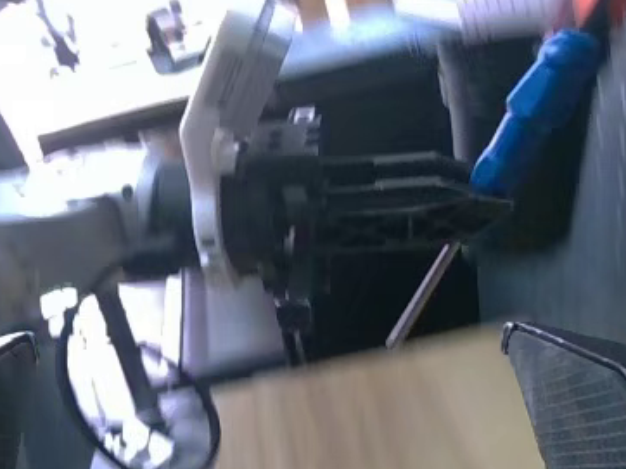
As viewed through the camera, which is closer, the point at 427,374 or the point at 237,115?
the point at 237,115

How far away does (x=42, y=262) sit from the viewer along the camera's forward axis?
0.27 meters

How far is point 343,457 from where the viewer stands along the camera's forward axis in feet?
1.63

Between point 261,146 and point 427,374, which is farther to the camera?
point 427,374

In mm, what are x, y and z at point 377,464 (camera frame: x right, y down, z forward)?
(46, 163, 484)

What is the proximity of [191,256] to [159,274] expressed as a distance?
0.057 feet

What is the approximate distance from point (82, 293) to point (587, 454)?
9.47 inches

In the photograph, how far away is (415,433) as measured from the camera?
0.51 metres

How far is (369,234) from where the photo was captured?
11.19 inches

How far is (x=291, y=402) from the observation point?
567mm

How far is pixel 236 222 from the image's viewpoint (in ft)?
0.87

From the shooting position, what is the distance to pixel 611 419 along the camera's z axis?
8.3 cm

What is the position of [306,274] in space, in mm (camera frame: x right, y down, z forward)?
(-3, 16, 279)

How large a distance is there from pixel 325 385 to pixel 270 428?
0.219 ft

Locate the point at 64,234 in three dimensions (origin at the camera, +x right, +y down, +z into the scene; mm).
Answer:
(-103, 0, 275)

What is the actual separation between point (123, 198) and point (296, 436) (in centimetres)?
30.2

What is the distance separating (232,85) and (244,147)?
0.03m

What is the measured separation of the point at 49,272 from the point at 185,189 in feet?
0.22

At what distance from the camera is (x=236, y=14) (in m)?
0.24

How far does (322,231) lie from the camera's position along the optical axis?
27.7 centimetres
